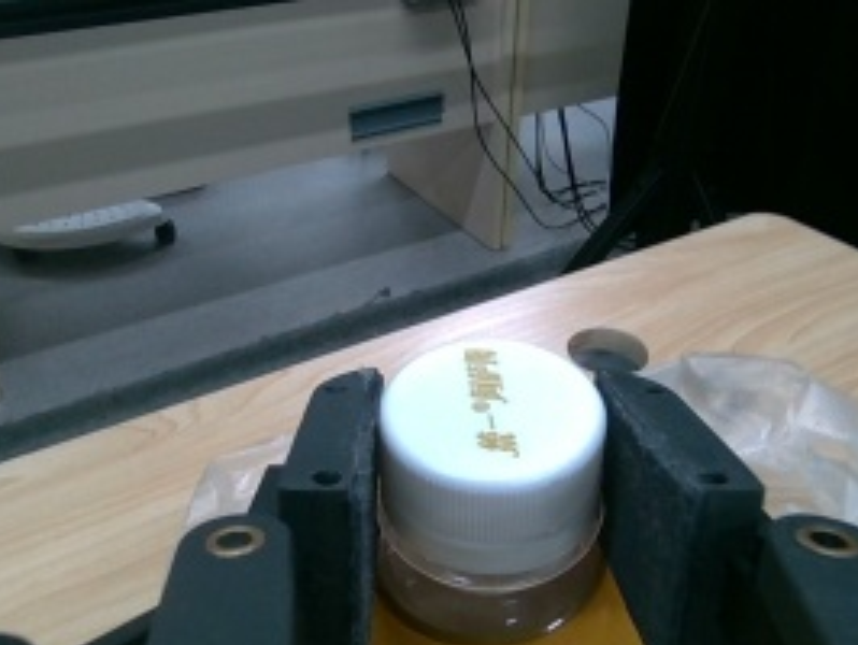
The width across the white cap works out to 2.5 cm.
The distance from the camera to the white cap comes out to 8.6 cm.
